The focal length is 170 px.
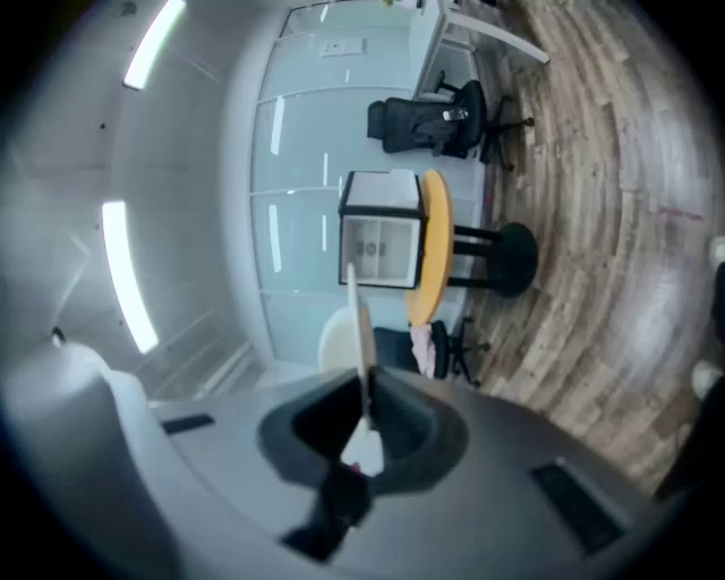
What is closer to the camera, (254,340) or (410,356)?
(410,356)

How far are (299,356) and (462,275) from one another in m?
2.163

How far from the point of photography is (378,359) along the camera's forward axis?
1662 mm

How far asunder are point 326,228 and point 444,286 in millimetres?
1205

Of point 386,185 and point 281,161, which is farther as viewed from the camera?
point 281,161

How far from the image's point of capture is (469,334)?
1.482m

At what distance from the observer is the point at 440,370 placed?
1.246m

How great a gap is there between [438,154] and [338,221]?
962 mm

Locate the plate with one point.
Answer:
[358,322]

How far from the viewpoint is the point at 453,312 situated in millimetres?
1690

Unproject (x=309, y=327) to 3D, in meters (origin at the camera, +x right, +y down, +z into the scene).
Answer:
(-0.636, 0.474, 1.896)

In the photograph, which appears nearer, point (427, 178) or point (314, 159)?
point (427, 178)

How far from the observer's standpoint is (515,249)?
2.969 ft

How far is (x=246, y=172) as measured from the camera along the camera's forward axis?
1322 millimetres

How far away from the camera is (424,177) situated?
2.896ft

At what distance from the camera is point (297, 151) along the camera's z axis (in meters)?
1.249

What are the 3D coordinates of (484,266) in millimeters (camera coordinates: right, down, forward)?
(1051, -179, 1320)

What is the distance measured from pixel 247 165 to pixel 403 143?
1495mm
